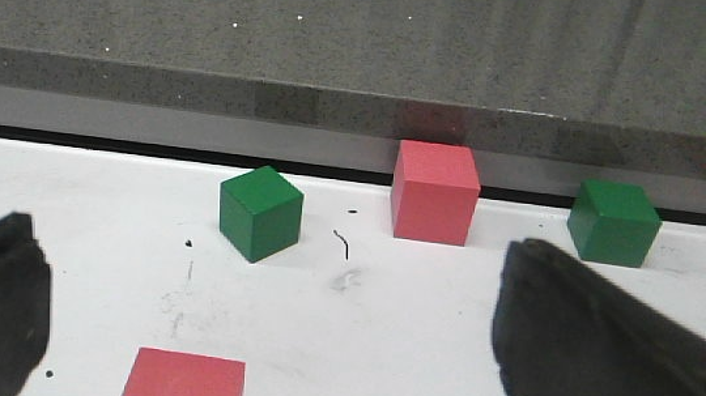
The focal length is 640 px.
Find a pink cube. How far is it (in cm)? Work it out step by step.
Position in the image: (437, 179)
Edges: (428, 241), (441, 145)
Apparent size = sqrt((441 - 428)^2 + (241 - 145)^2) = 97 px
Actual size ≈ 8.2 cm
Depth = focal length * actual size / apparent size = 640 * 8.2 / 97 = 54.1 cm
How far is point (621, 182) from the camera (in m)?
0.573
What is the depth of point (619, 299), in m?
0.079
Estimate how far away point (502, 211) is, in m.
0.582
